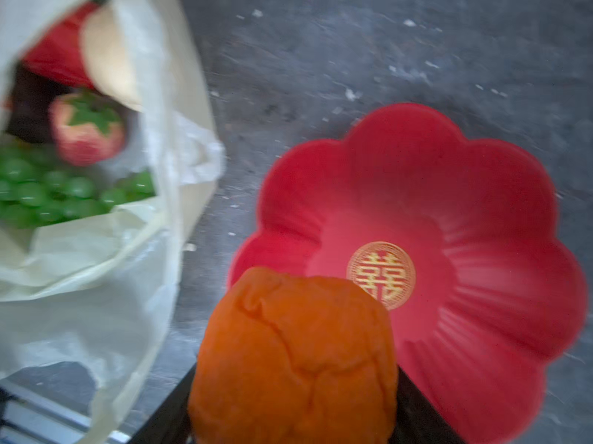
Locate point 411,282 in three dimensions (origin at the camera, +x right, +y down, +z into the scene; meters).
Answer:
(0.108, 0.054, 0.233)

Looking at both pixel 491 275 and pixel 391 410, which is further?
pixel 491 275

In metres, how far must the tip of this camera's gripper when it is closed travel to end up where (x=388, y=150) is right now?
0.164

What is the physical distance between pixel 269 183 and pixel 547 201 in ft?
0.654

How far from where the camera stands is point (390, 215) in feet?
0.757

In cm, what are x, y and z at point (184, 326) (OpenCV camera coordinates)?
(-11.5, 10.0, 25.5)

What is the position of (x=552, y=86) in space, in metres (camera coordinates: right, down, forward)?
(0.223, -0.110, 0.213)

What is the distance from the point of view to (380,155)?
201 mm

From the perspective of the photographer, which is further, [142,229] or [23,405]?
[23,405]

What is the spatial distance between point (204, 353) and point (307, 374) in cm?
2.8

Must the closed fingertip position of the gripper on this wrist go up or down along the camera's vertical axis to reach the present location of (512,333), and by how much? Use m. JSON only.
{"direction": "down", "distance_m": 0.033}

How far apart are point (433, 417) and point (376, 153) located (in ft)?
0.563

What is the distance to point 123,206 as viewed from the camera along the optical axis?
0.723ft

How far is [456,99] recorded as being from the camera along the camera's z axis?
22.1cm

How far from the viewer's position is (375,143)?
19.2 centimetres

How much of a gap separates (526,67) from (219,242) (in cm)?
31.4

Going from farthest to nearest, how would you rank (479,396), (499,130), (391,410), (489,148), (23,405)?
(23,405), (499,130), (479,396), (489,148), (391,410)

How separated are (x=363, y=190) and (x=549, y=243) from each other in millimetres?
136

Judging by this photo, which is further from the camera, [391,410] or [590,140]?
[590,140]

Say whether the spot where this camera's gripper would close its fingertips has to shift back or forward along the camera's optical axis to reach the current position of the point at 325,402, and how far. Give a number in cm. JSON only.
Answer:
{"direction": "back", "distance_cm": 3.3}

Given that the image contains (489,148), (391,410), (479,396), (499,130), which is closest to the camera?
(391,410)

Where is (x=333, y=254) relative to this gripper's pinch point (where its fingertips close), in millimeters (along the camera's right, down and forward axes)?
(35, -22, 144)

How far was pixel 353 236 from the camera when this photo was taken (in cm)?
23.5

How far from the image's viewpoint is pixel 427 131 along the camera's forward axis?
18.2cm

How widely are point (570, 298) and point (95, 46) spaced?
1.270 feet

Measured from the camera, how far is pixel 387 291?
0.770 ft

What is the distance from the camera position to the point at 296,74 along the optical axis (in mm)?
232
